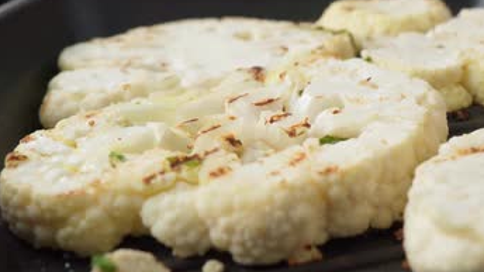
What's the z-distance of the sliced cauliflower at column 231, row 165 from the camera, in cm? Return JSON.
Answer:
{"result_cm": 29.7}
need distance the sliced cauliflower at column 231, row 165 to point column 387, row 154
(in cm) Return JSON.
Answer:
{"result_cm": 4.7}
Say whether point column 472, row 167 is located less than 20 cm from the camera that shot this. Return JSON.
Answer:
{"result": false}
